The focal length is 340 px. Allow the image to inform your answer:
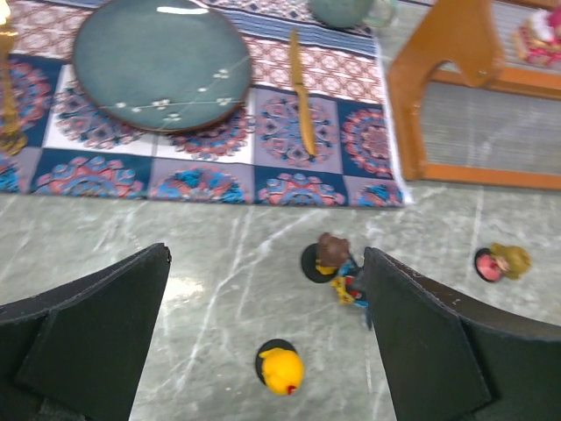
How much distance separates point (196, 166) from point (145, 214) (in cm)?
8.0

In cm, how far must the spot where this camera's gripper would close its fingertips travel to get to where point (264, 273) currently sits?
23.6

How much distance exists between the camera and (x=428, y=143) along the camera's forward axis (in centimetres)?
49.4

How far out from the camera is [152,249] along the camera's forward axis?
5.25 inches

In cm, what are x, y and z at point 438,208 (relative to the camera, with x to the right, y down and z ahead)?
(21.5, -0.6, 46.0)

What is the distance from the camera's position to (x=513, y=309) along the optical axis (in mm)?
432

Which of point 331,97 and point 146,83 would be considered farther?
point 331,97

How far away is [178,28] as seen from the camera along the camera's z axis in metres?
0.449

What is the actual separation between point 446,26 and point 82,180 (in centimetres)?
44.5

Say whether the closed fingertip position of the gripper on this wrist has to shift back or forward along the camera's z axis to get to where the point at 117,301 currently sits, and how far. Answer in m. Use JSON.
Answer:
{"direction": "back", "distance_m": 0.048}

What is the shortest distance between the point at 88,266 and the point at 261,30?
39.2cm

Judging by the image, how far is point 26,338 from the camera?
0.066 m

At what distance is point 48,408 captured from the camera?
76 millimetres

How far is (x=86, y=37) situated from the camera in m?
0.404

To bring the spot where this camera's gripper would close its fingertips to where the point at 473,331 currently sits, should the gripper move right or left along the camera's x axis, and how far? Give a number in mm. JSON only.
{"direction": "right", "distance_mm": 43}

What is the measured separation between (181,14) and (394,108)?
319 mm

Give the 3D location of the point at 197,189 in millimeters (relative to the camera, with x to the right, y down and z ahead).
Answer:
(-93, -27, 389)

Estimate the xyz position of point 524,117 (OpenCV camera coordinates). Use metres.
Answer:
(0.405, -0.158, 0.560)

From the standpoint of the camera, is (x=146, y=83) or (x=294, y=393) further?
(x=146, y=83)

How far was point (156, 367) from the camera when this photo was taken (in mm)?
327

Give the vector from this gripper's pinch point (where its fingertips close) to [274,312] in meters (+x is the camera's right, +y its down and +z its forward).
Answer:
(0.001, 0.089, 0.218)

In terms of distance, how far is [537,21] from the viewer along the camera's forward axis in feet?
1.114

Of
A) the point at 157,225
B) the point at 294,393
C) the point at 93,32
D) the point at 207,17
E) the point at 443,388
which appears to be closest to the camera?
the point at 443,388

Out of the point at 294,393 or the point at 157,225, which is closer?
the point at 294,393

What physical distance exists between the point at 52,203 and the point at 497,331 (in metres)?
0.407

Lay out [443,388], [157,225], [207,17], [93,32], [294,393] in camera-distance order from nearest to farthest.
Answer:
[443,388] → [294,393] → [157,225] → [93,32] → [207,17]

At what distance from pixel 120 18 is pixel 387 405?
553mm
